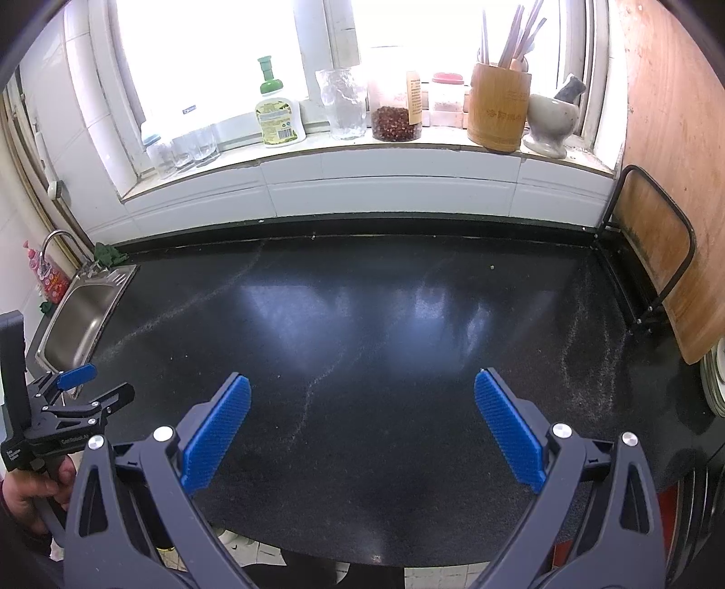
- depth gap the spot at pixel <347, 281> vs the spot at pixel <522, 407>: 368 millimeters.
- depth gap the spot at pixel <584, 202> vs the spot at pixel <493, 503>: 165 millimeters.
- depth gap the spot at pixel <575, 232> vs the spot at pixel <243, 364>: 61 millimeters.
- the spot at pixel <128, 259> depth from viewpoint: 598 millimeters.
